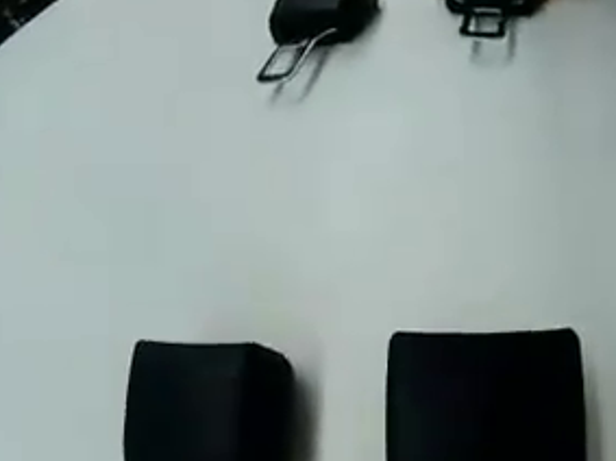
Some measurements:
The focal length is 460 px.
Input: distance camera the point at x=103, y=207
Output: about 24.3 centimetres
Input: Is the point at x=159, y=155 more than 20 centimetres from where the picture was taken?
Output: yes
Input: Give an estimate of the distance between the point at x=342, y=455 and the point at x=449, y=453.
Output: about 5.3 centimetres
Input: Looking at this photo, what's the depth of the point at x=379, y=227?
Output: about 17.1 centimetres
